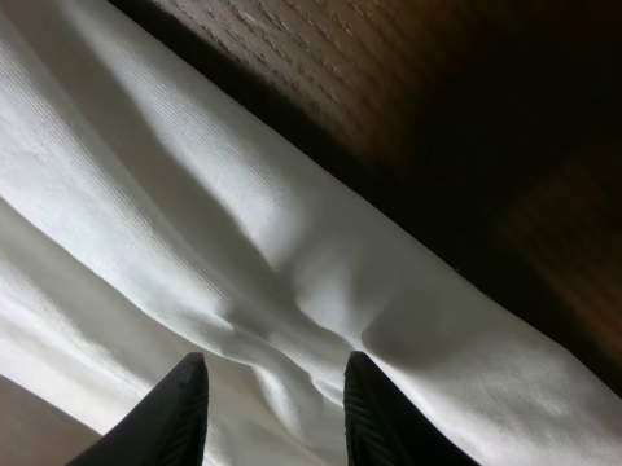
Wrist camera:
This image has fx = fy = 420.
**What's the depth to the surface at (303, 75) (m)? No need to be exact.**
approx. 0.09 m

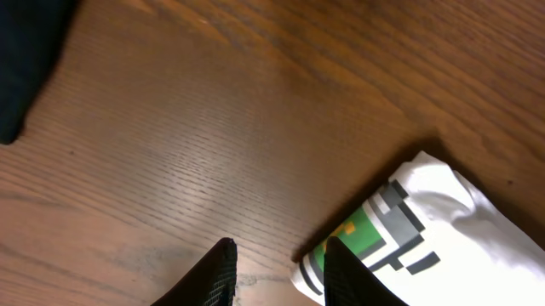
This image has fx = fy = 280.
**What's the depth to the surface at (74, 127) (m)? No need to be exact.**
approx. 0.23 m

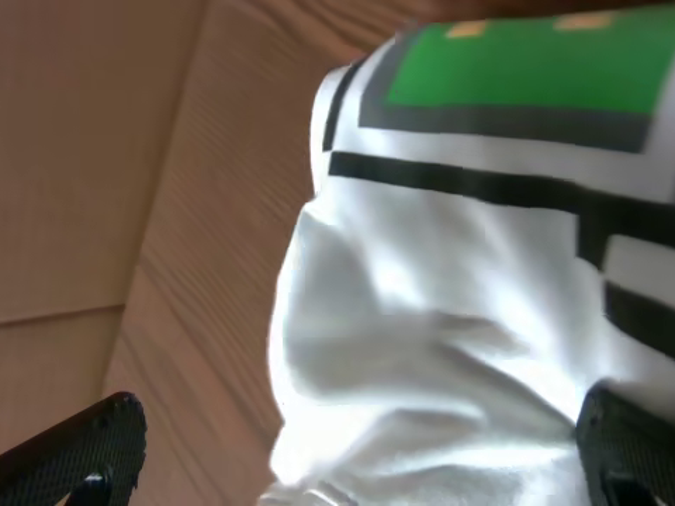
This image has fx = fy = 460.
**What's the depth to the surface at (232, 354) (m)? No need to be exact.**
approx. 0.27 m

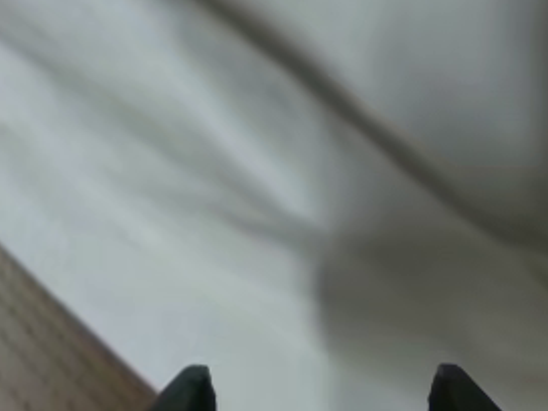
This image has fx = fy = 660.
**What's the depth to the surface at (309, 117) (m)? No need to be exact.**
approx. 0.17 m

